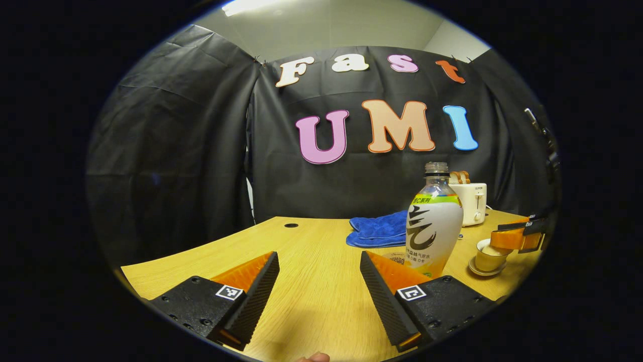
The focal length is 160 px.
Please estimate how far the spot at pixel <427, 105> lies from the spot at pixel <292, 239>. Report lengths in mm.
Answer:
976mm
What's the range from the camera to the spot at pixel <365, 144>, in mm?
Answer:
751mm
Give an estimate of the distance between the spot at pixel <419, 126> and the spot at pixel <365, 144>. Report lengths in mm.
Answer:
315mm
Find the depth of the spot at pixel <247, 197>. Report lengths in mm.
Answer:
839mm
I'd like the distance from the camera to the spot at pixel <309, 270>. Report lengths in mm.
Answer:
297mm
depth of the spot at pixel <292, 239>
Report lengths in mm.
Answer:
495mm
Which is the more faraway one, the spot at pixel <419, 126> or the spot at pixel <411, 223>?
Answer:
the spot at pixel <419, 126>
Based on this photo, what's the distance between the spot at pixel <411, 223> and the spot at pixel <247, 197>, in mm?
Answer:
866mm
